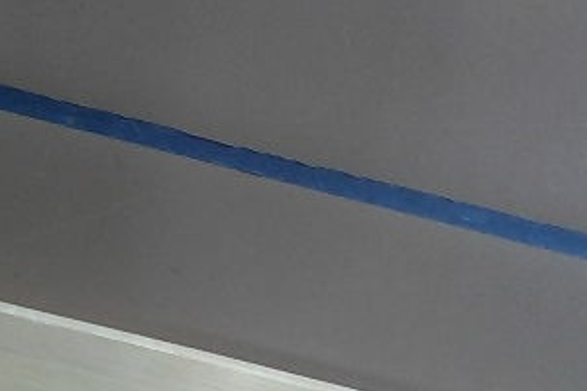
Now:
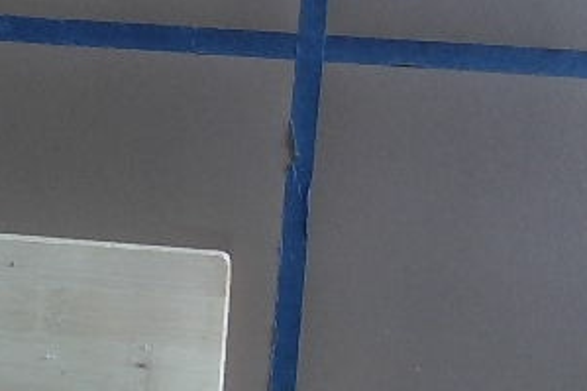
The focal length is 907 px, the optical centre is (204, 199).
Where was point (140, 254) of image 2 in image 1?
out of view
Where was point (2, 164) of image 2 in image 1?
[455, 346]
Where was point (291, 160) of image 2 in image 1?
out of view
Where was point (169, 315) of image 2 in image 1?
out of view
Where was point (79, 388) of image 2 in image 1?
out of view
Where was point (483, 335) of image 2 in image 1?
out of view
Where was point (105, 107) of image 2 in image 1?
[561, 310]
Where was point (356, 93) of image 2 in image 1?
out of view
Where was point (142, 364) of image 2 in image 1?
out of view
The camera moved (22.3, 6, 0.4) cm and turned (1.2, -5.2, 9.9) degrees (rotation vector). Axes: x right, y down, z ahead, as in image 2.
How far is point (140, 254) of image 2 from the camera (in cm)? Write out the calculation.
Same point in image 1: out of view, so can't triangulate
Estimated depth ≈ 33.9 cm
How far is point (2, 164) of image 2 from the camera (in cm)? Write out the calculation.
Same point in image 1: (455, 346)
Lens distortion: small
Without the rotation = (455, 346) rotated by (-1.2, 5.2, -9.9) degrees = (571, 316)
Parallax in x = 571 - 2 = 569 px
Pixels from centre = 571 - 204 = 367 px
Depth = (focal length × move right - pixels from centre × move ahead) / parallax = (907 × 22.3 - 367 × 0.4) / 569 = (20226.1 - 146.8) / 569 = 20079.3 / 569 = 35.3 cm
